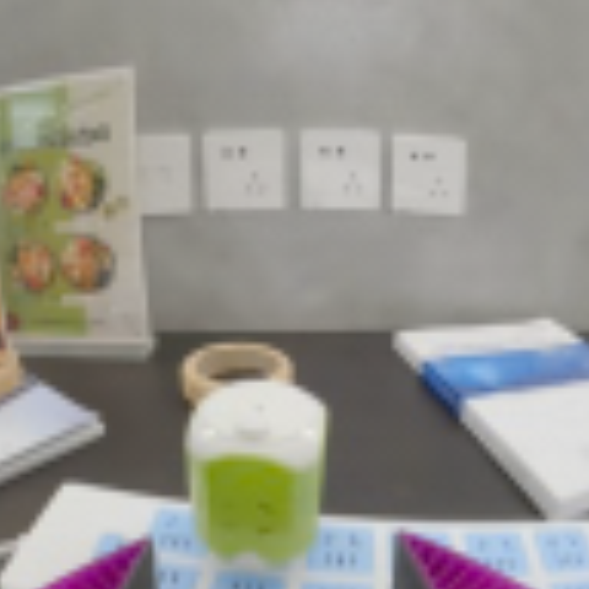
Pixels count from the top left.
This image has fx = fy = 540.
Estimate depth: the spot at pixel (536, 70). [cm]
55.8 centimetres.
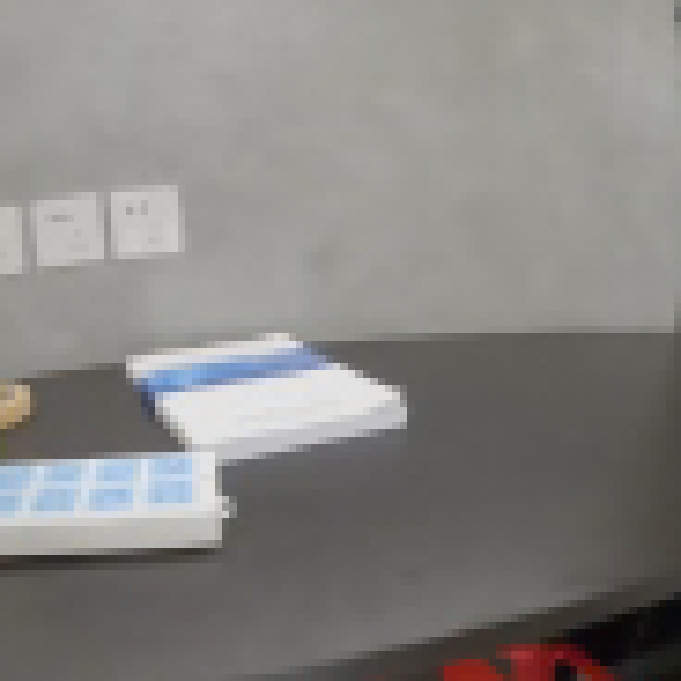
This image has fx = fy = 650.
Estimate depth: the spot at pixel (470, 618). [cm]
35.1 centimetres.
